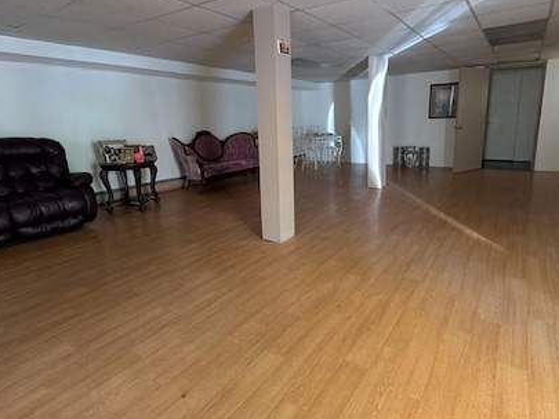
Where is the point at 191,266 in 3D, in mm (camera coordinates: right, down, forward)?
(-767, 497, 3059)

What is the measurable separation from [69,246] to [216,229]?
59.3 inches

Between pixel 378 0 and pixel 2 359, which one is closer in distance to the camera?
pixel 2 359

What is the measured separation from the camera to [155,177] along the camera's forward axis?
18.5ft

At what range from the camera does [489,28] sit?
383cm

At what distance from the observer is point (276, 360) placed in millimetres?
1848

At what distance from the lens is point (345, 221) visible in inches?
163

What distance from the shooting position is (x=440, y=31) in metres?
3.95

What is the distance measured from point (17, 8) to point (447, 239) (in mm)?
4667

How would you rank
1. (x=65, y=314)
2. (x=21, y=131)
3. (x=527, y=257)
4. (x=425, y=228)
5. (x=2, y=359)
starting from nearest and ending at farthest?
(x=2, y=359), (x=65, y=314), (x=527, y=257), (x=425, y=228), (x=21, y=131)

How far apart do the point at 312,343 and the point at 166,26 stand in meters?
3.56

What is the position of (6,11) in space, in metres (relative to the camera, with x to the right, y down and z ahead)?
(-2.50, -1.84, 3.14)

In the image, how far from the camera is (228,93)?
7.30m

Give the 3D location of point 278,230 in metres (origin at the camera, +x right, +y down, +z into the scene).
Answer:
(0.01, 0.21, 3.50)

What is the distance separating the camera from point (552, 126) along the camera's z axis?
6489 millimetres

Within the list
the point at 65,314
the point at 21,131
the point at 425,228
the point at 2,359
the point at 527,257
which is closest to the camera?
the point at 2,359

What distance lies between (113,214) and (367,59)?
4915 mm

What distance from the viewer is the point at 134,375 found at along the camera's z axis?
1.82 metres

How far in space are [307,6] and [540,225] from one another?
352 centimetres

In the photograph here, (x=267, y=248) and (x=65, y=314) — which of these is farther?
(x=267, y=248)

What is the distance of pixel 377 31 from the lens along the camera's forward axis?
3918mm

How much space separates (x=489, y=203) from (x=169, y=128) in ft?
18.3
